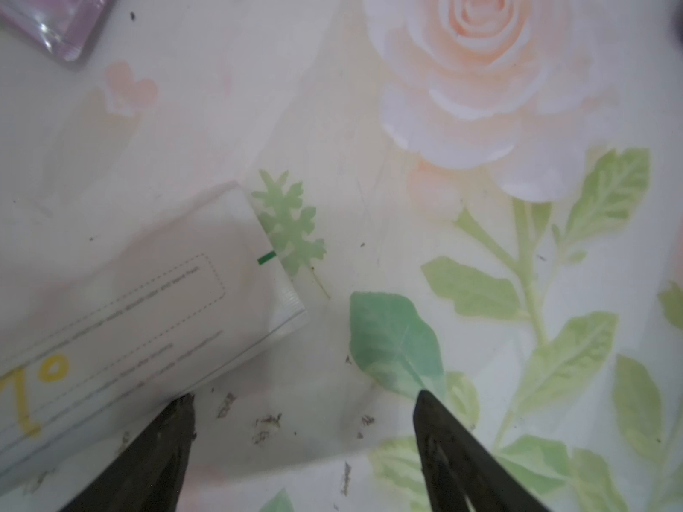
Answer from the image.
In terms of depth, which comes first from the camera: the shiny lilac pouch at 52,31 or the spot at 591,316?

shiny lilac pouch at 52,31

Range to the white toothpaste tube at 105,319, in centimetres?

8.4

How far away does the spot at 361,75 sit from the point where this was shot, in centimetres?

10.2

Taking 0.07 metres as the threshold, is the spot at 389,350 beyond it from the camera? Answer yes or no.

yes

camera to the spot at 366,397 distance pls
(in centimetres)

10.7

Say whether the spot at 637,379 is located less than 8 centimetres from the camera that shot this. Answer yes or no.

no

